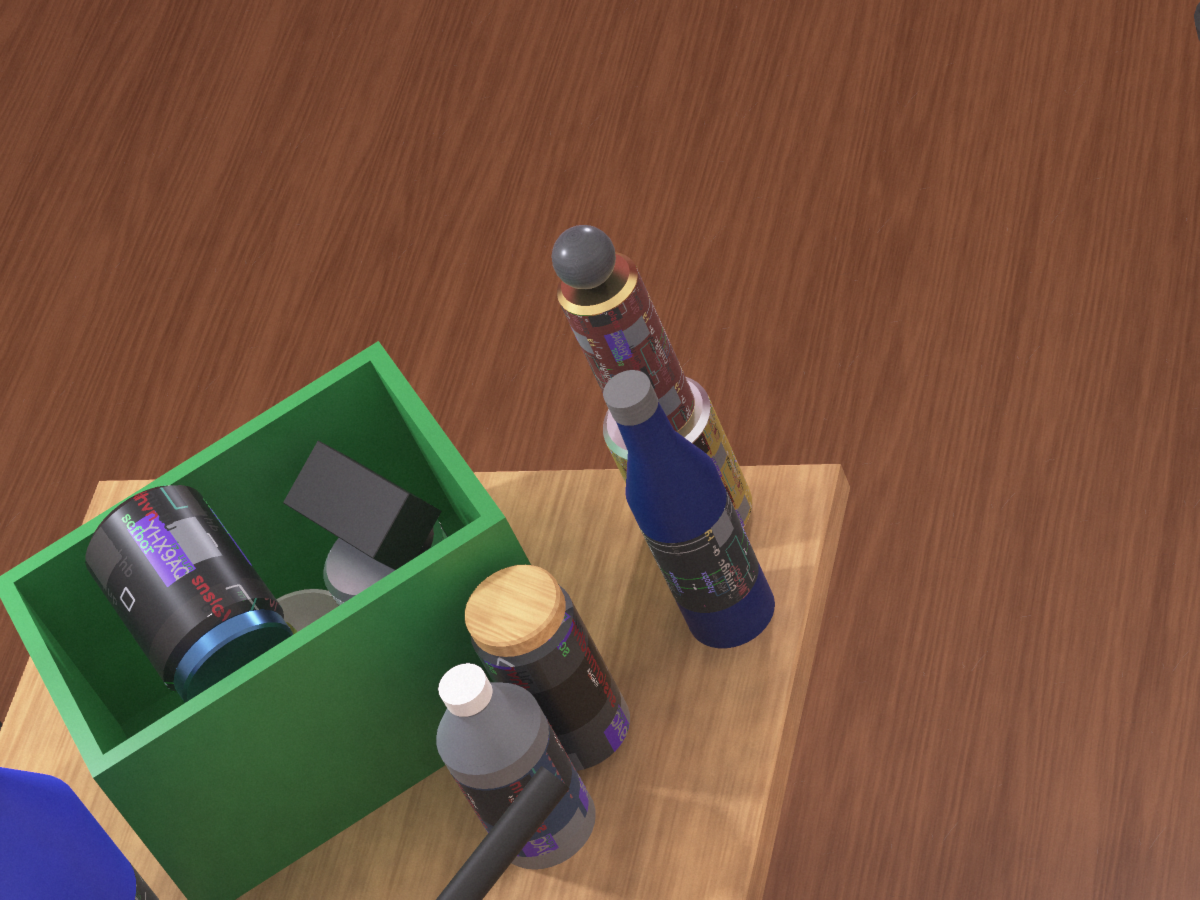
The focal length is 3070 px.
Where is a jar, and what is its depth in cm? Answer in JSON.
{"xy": [183, 588], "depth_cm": 191.8}
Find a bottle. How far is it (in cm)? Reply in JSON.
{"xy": [688, 521], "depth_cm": 191.8}
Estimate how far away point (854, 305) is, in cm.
335.1
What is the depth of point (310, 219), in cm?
372.4
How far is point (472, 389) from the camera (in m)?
3.453
